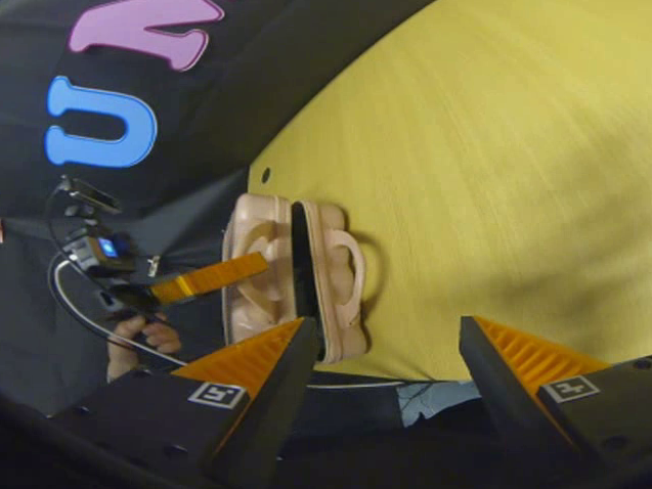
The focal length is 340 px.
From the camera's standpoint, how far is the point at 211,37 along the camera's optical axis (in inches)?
18.78

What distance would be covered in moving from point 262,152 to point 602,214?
0.856 metres

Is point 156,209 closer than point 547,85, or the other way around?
point 547,85

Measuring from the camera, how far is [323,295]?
427 millimetres

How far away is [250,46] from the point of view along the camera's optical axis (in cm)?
52.3

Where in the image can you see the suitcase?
(284, 281)

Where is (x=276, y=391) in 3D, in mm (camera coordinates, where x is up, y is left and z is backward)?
(-56, 18, -98)

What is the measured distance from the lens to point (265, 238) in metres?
0.450

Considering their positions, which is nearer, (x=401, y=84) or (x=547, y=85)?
(x=547, y=85)

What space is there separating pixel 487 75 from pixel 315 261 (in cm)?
37.3

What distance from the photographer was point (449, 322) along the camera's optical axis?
0.337 m

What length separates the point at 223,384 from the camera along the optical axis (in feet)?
0.320

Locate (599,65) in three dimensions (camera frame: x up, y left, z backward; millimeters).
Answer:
(212, -289, -202)

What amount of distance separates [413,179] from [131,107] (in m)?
0.625

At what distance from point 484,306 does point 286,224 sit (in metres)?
0.296

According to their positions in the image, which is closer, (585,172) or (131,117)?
(585,172)

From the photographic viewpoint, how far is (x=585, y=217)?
0.224 m

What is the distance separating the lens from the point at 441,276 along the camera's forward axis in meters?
0.357
